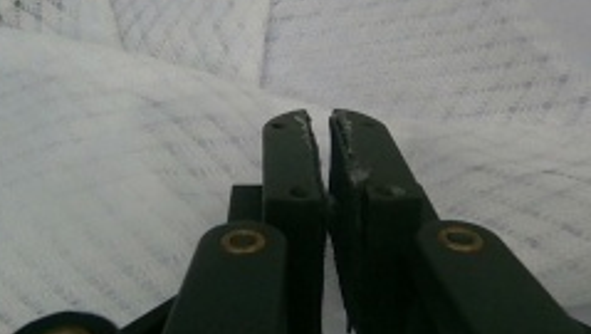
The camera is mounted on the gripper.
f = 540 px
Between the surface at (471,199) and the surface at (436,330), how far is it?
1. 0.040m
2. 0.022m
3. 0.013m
1
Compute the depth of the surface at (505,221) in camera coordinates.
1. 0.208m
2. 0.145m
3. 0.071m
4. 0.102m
4
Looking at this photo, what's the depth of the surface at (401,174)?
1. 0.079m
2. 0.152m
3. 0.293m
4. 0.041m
1
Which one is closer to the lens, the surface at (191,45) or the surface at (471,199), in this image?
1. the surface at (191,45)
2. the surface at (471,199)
2
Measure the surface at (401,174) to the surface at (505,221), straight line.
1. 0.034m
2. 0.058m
1
